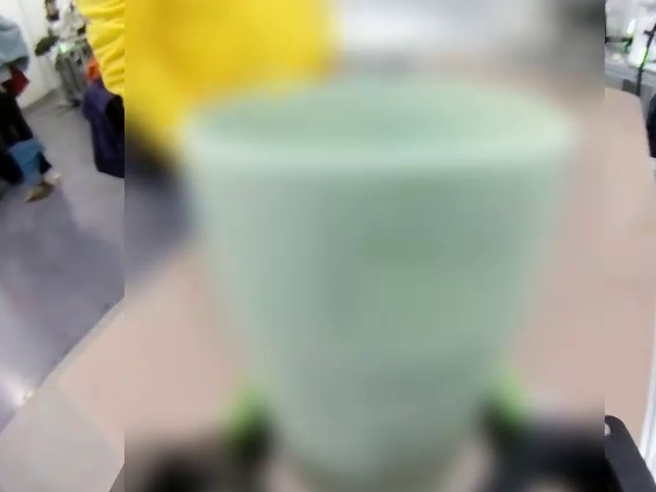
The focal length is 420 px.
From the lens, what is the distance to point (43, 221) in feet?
7.587

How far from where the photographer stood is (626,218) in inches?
20.13

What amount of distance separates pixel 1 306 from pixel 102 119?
3.787 feet

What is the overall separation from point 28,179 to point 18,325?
63.70 inches

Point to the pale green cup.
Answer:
(378, 272)

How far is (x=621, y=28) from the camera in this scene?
5.898 ft

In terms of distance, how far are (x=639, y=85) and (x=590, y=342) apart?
1.751m

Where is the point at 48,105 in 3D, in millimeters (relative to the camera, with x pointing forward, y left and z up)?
(4142, 3421, 1697)

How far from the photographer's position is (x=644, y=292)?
414 millimetres

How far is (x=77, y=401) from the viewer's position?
402mm

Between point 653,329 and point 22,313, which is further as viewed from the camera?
point 22,313

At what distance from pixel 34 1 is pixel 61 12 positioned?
38.3 centimetres

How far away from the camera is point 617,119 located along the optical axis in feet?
2.403

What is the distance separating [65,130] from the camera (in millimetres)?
3393

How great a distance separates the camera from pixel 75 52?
3430 mm

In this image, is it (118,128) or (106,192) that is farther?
(106,192)

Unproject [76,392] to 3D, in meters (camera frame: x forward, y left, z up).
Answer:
(0.411, 0.295, -0.170)

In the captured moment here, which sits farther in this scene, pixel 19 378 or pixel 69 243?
pixel 69 243
